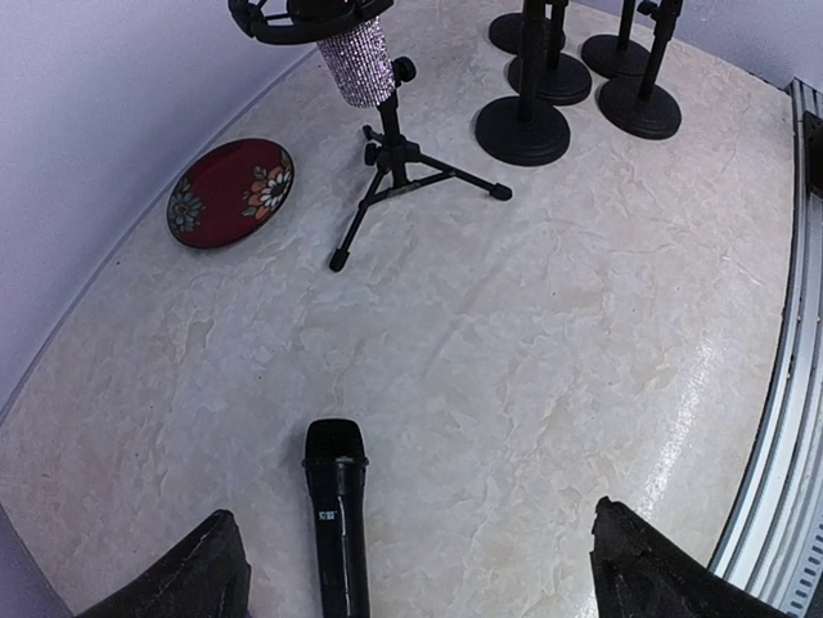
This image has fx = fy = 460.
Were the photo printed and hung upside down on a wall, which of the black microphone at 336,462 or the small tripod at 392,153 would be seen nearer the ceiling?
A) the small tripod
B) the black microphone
B
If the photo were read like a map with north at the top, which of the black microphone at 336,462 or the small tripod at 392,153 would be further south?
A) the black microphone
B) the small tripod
A
